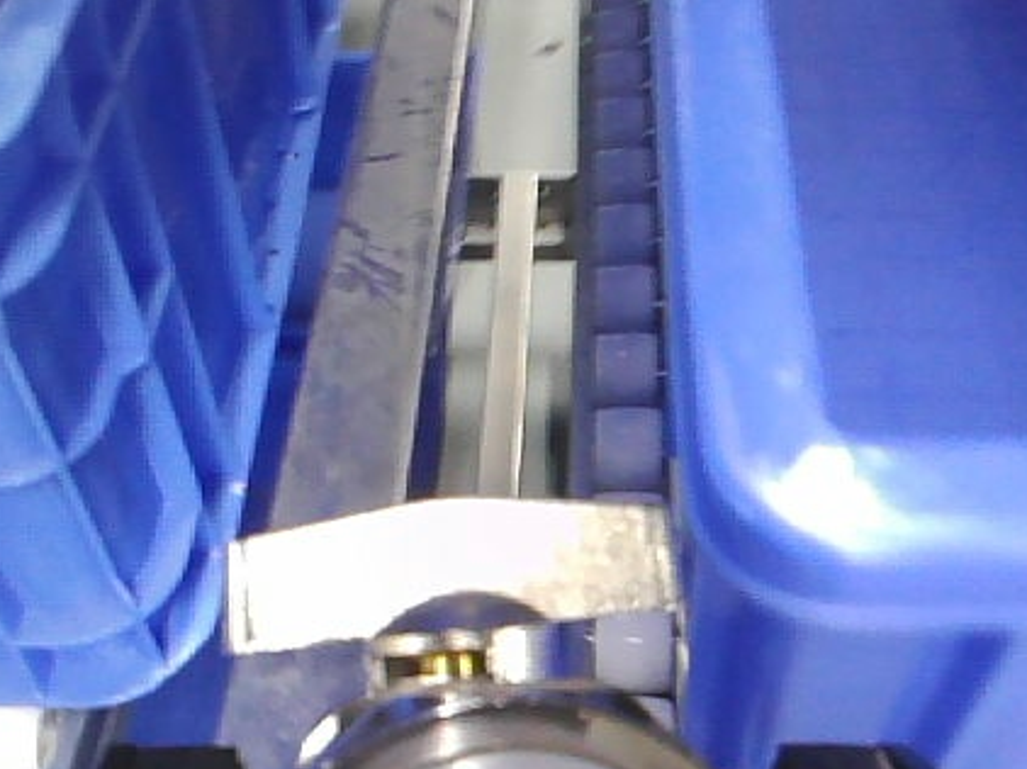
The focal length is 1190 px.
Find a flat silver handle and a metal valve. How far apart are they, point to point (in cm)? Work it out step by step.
Flat silver handle: pixel (446, 570), depth: about 13.7 cm
Metal valve: pixel (458, 650), depth: about 12.4 cm
Gap in the image plane: about 0.8 cm
Depth gap = 13.7 - 12.4 = 1.3 cm
Total distance = sqrt(gap in the image plane^2 + depth gap^2) = sqrt(0.8^2 + 1.3^2) = 1.5 cm
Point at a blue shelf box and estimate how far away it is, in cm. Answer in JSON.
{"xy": [996, 324], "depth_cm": 39.0}
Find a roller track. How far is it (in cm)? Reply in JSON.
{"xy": [616, 251], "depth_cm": 45.1}
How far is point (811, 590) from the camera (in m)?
0.168
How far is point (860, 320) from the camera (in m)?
0.391
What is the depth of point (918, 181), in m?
0.429
